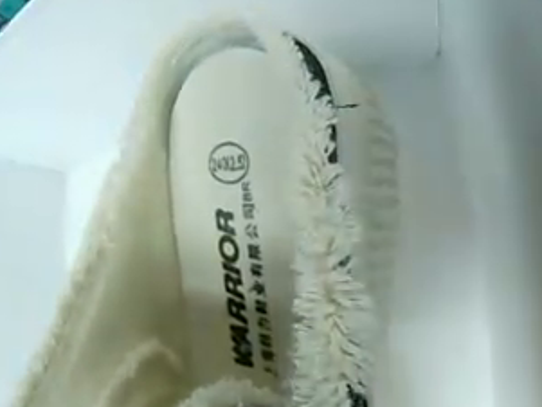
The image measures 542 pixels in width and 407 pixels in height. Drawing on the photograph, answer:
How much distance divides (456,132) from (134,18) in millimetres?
158

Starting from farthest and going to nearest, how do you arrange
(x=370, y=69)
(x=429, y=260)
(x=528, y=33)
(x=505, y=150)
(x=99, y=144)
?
(x=99, y=144), (x=370, y=69), (x=429, y=260), (x=505, y=150), (x=528, y=33)

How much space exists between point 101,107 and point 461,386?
246 millimetres

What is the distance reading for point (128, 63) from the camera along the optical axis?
0.566 feet

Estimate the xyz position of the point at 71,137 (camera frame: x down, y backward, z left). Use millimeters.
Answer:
(-52, -231, 136)

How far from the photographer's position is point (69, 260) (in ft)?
0.89

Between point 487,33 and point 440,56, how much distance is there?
0.11 meters

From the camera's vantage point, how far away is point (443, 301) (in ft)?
0.53

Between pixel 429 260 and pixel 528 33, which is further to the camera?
pixel 429 260

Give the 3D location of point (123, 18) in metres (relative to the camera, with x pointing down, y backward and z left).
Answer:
(-0.081, -0.140, 0.066)

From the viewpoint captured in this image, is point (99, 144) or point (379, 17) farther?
point (99, 144)

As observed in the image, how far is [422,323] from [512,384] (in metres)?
0.05

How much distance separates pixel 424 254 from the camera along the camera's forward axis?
16.8 cm

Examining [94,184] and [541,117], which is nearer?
[541,117]

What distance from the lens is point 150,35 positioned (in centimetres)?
15.6

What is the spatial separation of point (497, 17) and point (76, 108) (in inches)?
8.20

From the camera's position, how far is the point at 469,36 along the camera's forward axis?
0.11m

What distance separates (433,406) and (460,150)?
5.02 inches

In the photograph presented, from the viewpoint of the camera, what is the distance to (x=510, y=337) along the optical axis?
13.9cm

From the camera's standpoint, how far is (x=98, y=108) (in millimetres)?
206

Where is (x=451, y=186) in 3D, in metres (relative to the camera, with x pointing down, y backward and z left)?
(-0.011, -0.169, -0.085)

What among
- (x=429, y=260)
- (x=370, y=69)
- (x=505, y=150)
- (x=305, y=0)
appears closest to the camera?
(x=505, y=150)

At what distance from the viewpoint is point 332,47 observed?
0.595 feet
